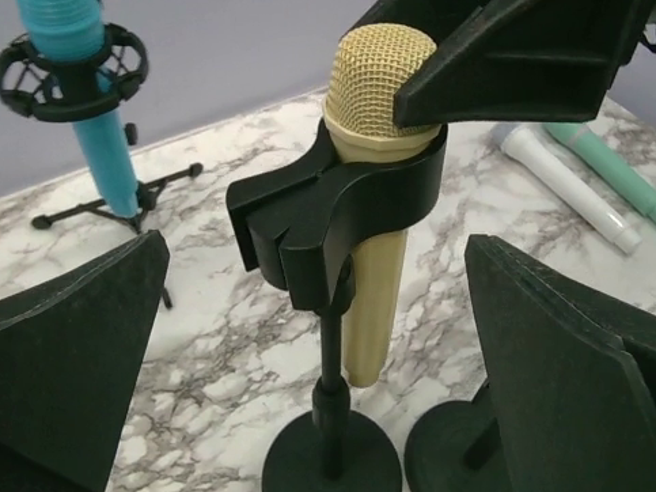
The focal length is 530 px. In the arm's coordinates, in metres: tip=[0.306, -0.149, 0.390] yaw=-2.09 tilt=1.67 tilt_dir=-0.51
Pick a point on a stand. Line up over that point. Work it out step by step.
Stand: pixel (454, 458)
Spot straight below the gripper: below the picture
Offset right in the picture ~ 0.127 m
Offset up in the picture ~ 0.064 m
Picture right, in the arm's axes = (cos(yaw), sin(yaw)) = (cos(-2.09), sin(-2.09)) = (-0.496, -0.868)
Picture up, in the arm's axes = (-sin(yaw), cos(yaw)) = (0.868, -0.496)
Move = offset right * picture right + offset up * picture up = 0.127 * (-0.496, -0.868) + 0.064 * (0.868, -0.496) = (-0.007, -0.142) m
New position = tip + move = (0.306, -0.149) + (-0.007, -0.142) = (0.299, -0.291) m
Distance to move = sqrt((-0.007)**2 + (-0.142)**2) = 0.142 m
Already lined up (within 0.02 m)? 0.142 >= 0.02, so no
